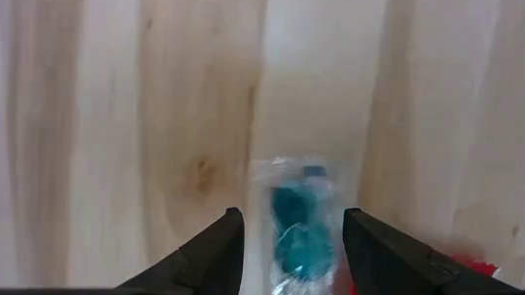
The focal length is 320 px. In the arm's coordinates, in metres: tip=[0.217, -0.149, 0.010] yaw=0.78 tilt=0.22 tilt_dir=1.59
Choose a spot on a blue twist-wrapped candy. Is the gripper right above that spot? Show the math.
Blue twist-wrapped candy: at (300, 235)
Going straight down, the gripper lands at: (284, 205)
Error right in the image ≈ 0.006 m
Error up in the image ≈ -0.013 m
Image right, in the arm's axes = (cos(yaw), sin(yaw)) = (cos(0.78), sin(0.78)) = (0.711, 0.703)
Image up, in the arm's axes = (-sin(yaw), cos(yaw)) = (-0.703, 0.711)
Move = error right × image right + error up × image up = 0.006 × (0.711, 0.703) + (-0.013) × (-0.703, 0.711) = (0.013, -0.005) m
Goal = tip + move = (0.217, -0.149) + (0.013, -0.005) = (0.230, -0.154) m
Distance to move = √(0.013² + (-0.005)²) = 0.014 m
Lined up (within 0.02 m)? 0.014 < 0.02, so yes
